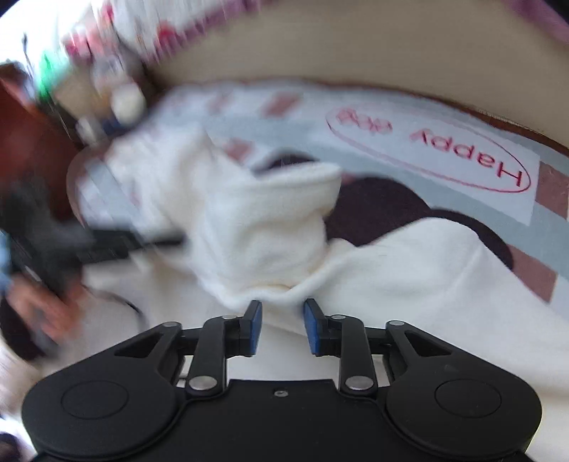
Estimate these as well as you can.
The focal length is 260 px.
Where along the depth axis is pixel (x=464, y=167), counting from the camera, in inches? Approximately 8.5 in.
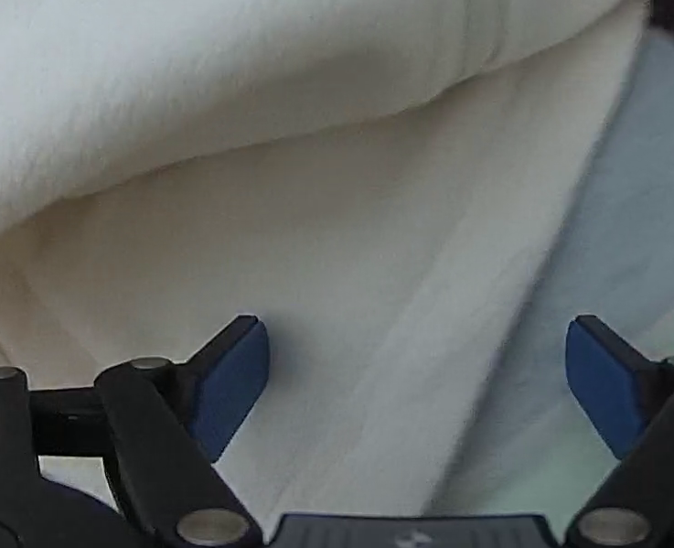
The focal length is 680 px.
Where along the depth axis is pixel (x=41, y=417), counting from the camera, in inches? Approximately 3.7 in.
